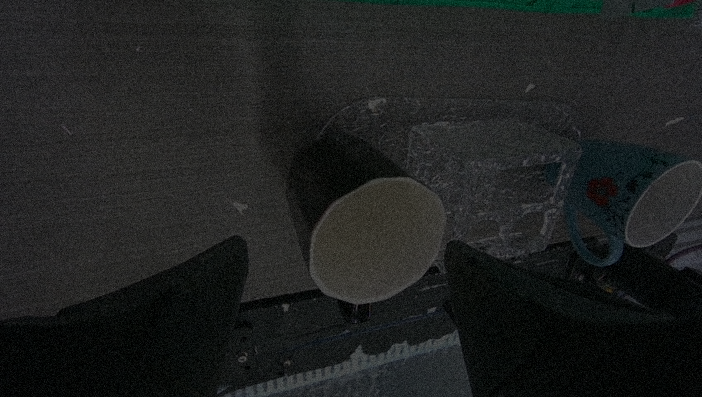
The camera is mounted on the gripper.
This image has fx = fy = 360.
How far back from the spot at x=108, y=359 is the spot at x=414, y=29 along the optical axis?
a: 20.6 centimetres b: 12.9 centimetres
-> a
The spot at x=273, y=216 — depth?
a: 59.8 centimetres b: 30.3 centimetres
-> b
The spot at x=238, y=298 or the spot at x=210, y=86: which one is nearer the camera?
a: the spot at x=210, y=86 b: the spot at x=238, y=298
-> b
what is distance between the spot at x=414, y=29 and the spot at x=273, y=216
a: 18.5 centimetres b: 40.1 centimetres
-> a
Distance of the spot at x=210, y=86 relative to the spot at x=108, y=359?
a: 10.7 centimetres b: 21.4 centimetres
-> b
